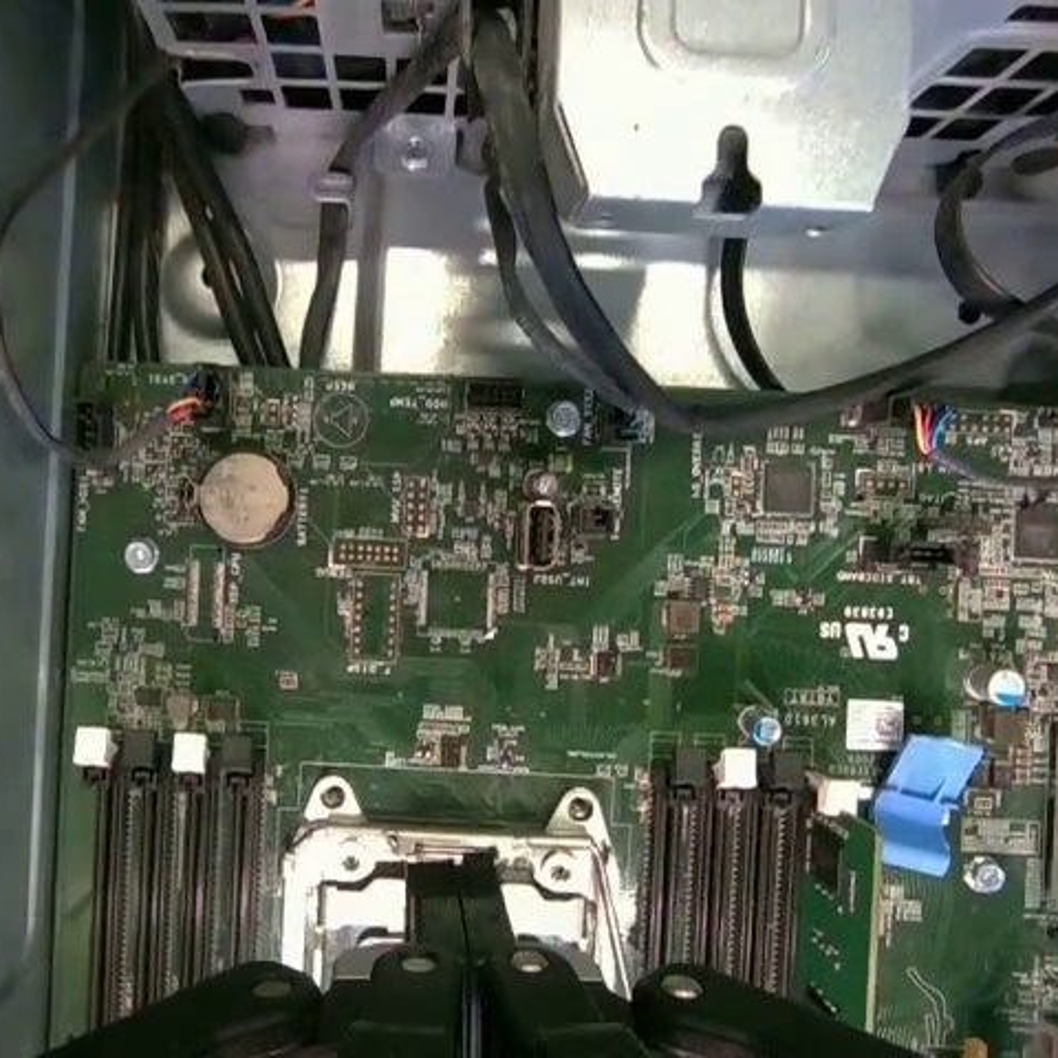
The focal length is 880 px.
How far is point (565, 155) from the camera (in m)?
0.119
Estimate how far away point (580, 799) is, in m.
0.197
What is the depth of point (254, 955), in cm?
19.5
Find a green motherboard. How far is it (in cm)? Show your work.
Location: (479, 600)
Edge pixels: (68, 702), (1053, 720)
Size in pixels = √((1053 - 68)² + (720 - 702)²) = 985 px
Physical size ≈ 22.4 cm
Depth = focal length · physical size / size in pixels = 880 · 22.4 / 985 = 20.0 cm
